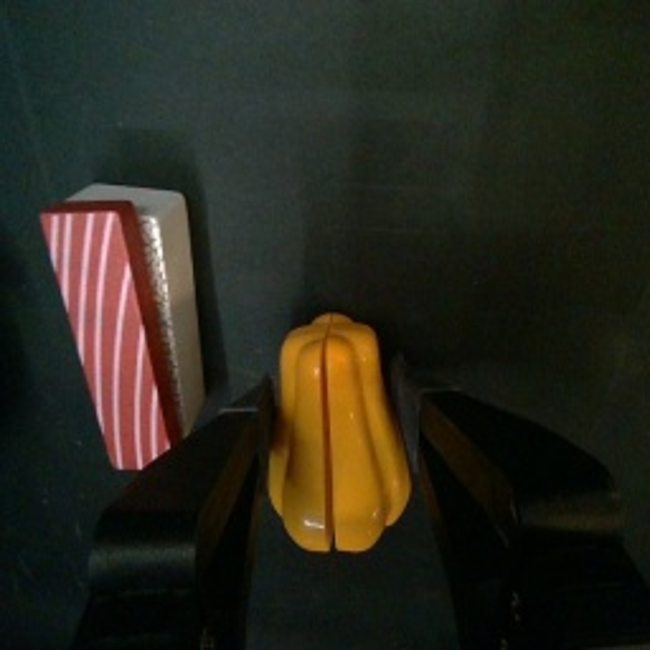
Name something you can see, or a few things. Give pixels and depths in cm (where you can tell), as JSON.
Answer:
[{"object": "red-and-white striped box", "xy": [123, 333], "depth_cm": 11.9}, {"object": "squash", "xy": [338, 445]}]

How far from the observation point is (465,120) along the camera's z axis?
0.110 meters

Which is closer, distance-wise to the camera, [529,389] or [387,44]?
[387,44]

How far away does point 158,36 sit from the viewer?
4.38 inches

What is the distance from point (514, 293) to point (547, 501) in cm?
7.0

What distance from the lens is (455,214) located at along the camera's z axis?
0.399ft

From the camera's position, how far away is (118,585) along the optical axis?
6.9 cm

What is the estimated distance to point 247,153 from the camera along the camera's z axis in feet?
0.399

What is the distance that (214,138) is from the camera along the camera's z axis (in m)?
0.121

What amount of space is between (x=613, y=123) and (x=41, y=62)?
0.164 m

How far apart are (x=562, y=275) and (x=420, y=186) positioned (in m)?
0.051

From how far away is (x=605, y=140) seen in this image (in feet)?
0.354

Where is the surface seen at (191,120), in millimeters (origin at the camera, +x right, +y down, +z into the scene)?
(-41, -47, 120)

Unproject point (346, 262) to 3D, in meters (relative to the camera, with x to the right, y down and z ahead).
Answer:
(0.007, -0.016, 0.133)

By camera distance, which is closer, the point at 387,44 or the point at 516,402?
the point at 387,44

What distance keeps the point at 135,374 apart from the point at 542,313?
5.20 inches

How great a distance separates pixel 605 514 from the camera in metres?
0.072
